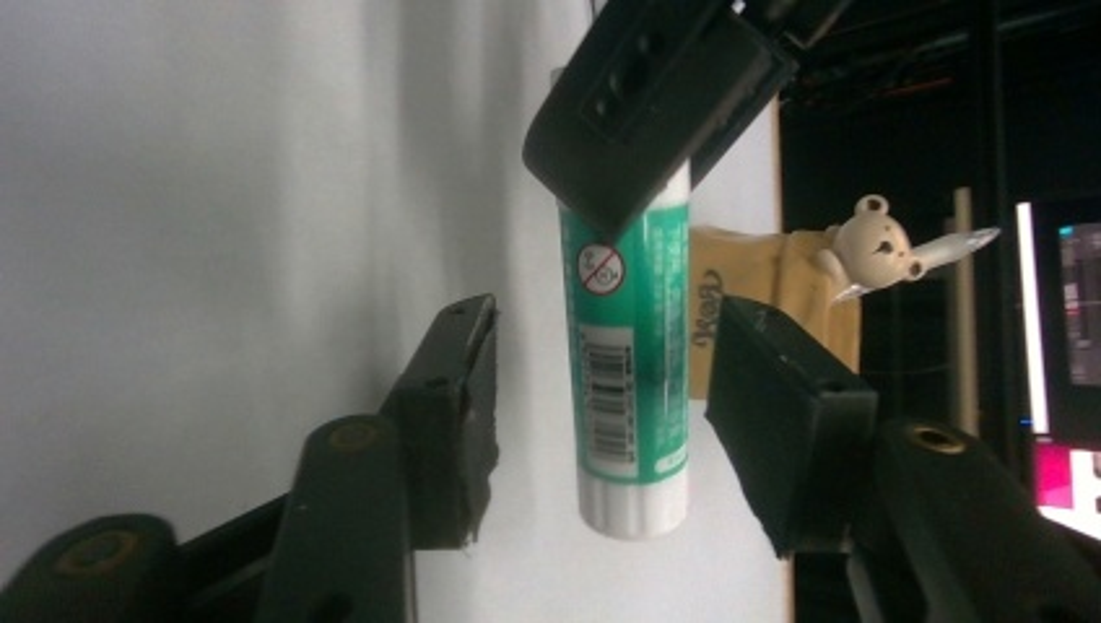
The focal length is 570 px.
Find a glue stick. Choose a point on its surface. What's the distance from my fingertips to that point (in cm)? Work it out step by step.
Where the fingertips would meet: at (594, 344), depth: about 11.2 cm
Glue stick: at (624, 273), depth: about 10.3 cm
Ahead = object depth - fingertip depth = 10.3 - 11.2 = -0.9 cm
Right of the fingertips: about 0.5 cm
Down from the fingertips: about -1.3 cm
Straight-line distance = sqrt(ahead^2 + right^2 + down^2) = sqrt((-0.9)^2 + 0.5^2 + (-1.3)^2) = 1.7 cm
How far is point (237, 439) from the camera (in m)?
0.114
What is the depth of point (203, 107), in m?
0.110
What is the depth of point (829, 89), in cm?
183.7
